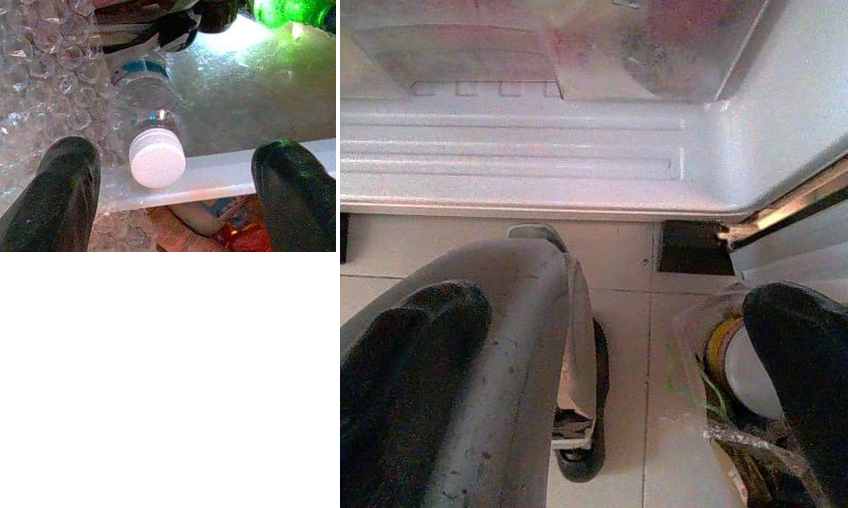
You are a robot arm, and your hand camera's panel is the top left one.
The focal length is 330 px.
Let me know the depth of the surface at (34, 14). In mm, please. About 105 mm.
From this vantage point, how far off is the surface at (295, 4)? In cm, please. About 42.9 cm.
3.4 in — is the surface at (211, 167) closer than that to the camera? No.
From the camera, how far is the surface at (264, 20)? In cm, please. About 45.4 cm.
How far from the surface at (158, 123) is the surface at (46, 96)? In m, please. About 0.076 m.
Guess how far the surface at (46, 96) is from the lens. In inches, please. About 4.6 in.
